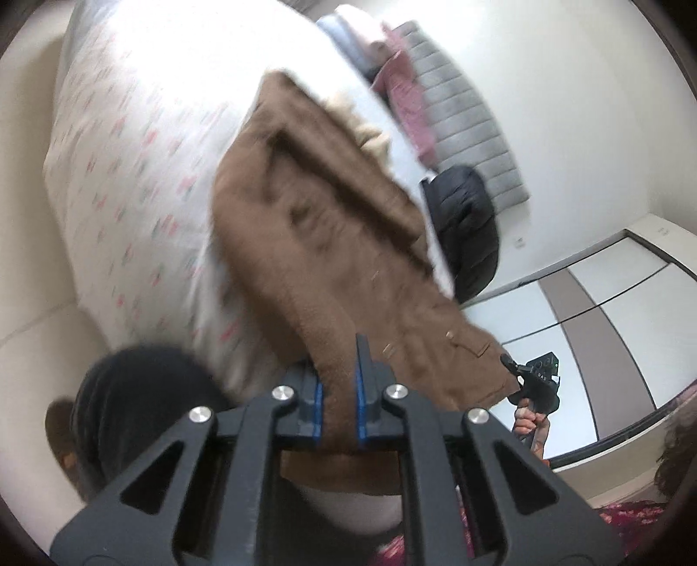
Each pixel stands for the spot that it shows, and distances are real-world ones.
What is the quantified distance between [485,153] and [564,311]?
1198mm

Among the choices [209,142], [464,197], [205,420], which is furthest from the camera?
[464,197]

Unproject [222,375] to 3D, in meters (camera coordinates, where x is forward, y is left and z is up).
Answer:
(0.176, 0.085, -0.072)

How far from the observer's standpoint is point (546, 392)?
0.35 m

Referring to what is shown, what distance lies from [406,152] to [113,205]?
4.023 ft

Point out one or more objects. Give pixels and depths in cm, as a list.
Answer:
- brown coat [331, 243]: 31.0 cm
- grey headboard [471, 130]: 151.3 cm
- pink cloth [405, 96]: 134.1 cm
- black jacket [466, 227]: 77.6 cm
- bed [130, 173]: 15.6 cm

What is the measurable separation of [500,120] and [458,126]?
335 millimetres

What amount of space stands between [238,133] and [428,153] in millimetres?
1390

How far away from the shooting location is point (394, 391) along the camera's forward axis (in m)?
0.08

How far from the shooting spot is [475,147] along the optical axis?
1547 millimetres

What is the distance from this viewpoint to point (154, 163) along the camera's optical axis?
17.0 cm

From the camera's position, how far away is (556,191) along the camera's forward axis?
4.608 ft

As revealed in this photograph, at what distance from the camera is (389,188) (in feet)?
1.66

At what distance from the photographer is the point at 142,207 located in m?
0.16

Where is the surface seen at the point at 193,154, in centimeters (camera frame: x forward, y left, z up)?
(19.8, 13.1, 11.3)

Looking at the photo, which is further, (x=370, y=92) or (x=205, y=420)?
(x=370, y=92)

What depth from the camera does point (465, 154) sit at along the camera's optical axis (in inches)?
62.77

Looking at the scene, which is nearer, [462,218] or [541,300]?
[462,218]
